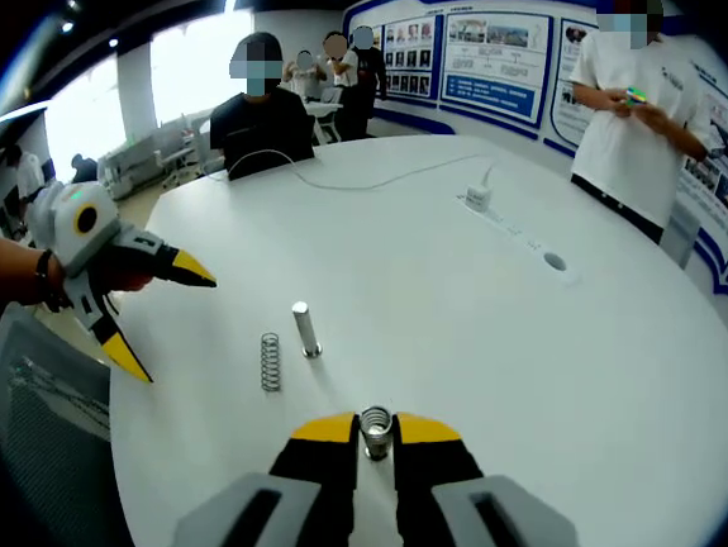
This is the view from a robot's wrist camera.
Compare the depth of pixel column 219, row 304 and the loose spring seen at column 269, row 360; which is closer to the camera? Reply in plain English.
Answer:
The nearer to the camera, of pixel column 219, row 304 and the loose spring seen at column 269, row 360, is the loose spring seen at column 269, row 360.
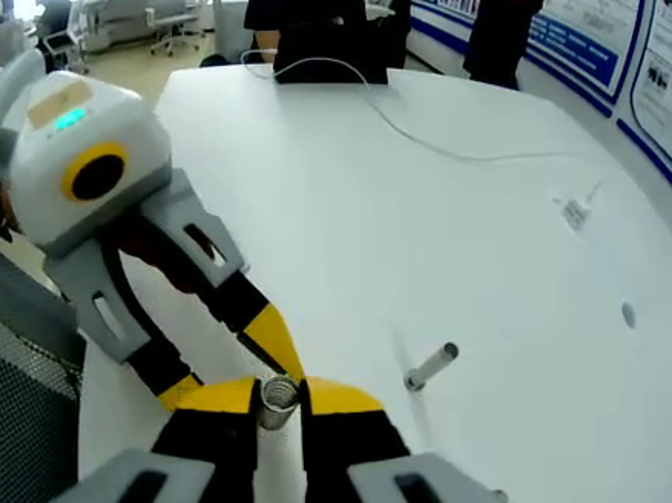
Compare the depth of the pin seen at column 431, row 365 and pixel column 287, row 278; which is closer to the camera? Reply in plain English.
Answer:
The nearer to the camera, of the pin seen at column 431, row 365 and pixel column 287, row 278, is the pin seen at column 431, row 365.
